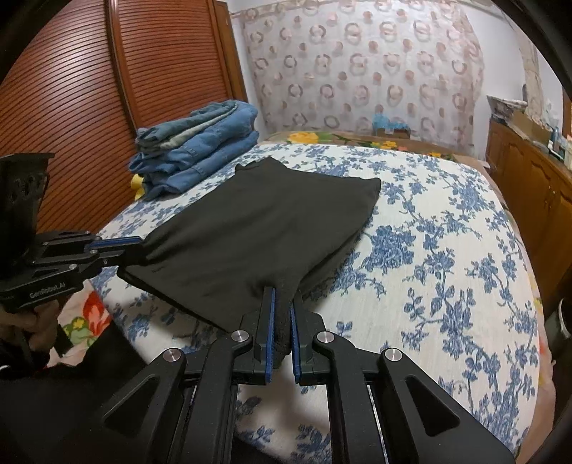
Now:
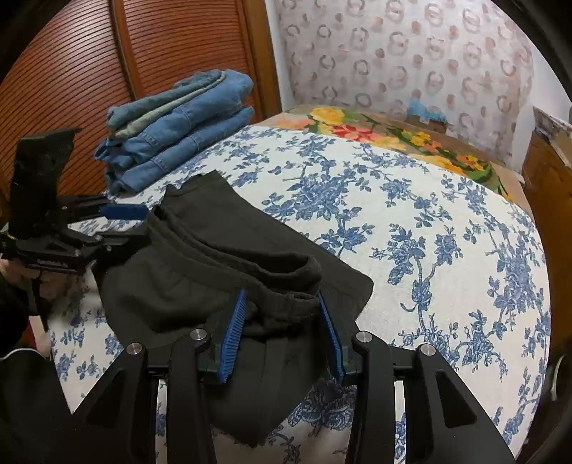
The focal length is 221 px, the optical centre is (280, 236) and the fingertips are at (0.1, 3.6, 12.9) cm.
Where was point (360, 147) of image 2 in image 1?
[347, 148]
